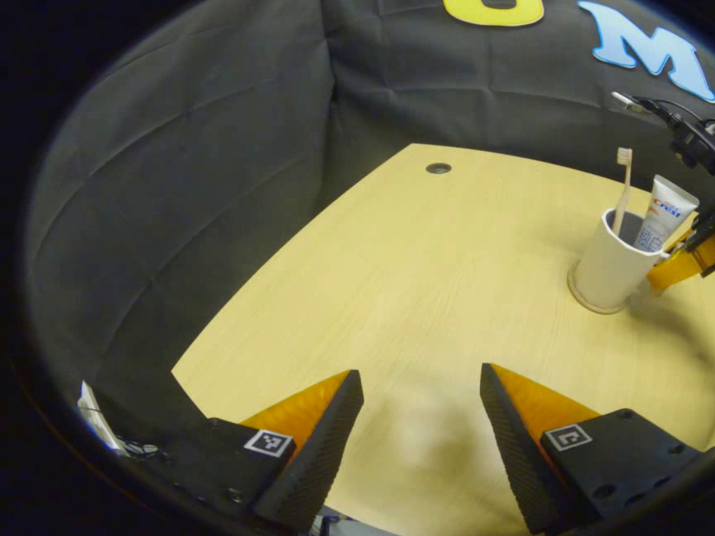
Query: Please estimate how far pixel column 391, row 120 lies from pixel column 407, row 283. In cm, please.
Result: approximately 72.9 cm
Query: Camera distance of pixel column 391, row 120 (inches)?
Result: approximately 29.9 in
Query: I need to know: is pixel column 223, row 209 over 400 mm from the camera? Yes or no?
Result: yes
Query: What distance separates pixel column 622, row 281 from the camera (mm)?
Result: approximately 174 mm
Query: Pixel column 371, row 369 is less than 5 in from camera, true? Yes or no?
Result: no
